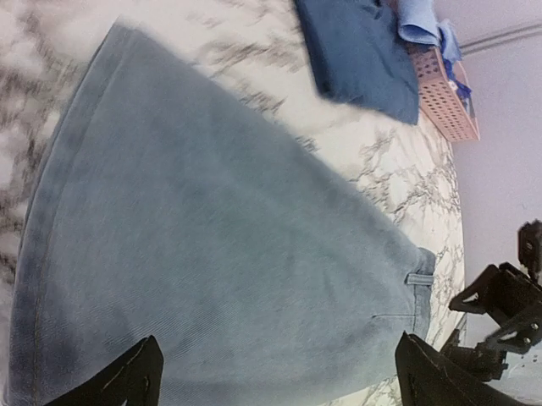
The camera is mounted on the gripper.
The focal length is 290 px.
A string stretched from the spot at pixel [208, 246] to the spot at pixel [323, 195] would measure 11.3 cm.
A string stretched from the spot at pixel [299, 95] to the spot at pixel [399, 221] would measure 22.1 cm.
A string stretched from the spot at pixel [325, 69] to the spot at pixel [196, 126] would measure 15.9 cm.
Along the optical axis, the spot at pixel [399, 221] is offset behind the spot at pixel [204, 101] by 18.5 cm.
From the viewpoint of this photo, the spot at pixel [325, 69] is 26.4 cm away.
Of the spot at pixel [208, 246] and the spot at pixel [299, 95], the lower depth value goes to the spot at pixel [208, 246].
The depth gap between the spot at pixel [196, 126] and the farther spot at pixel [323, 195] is 6.6 cm.
